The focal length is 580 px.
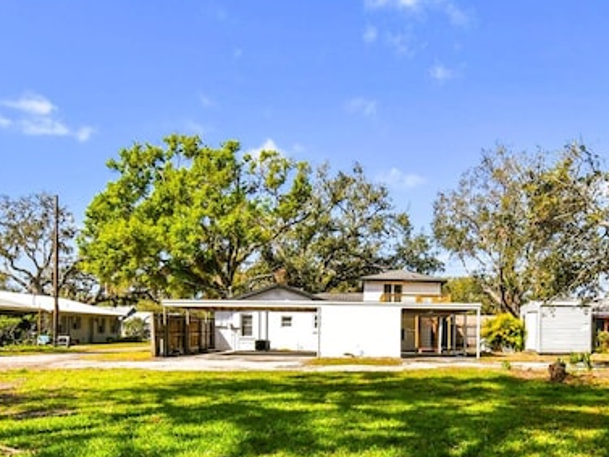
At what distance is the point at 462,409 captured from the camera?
29.0 feet

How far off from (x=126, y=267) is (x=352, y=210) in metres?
15.0

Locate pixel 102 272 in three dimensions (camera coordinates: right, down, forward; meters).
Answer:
(-11.28, 2.52, 35.09)

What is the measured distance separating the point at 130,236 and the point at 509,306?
2392cm

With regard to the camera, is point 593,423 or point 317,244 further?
point 317,244

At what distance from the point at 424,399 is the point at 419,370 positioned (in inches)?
260

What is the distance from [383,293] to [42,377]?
18566mm

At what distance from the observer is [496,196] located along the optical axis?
36400 mm

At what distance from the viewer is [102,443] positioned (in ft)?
21.5

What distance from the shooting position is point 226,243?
123ft

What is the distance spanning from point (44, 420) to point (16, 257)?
1777 inches

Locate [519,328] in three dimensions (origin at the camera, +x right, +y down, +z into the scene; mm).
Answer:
(10939, 5115, 28270)

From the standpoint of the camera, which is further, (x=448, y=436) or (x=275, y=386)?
(x=275, y=386)

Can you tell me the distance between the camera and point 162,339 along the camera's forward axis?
2366cm

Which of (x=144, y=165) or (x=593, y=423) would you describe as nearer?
(x=593, y=423)

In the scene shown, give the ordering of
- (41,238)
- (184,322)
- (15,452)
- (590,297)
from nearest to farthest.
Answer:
(15,452), (590,297), (184,322), (41,238)

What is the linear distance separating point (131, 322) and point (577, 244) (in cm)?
3755

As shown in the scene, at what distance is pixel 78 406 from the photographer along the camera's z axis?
31.4ft

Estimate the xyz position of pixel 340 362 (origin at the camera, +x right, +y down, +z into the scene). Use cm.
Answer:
(125, 459, 1979)

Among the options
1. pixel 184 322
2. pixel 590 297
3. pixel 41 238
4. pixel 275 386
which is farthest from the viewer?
pixel 41 238

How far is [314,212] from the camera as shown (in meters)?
39.8

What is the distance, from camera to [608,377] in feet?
45.1

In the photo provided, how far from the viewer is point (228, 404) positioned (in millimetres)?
9549
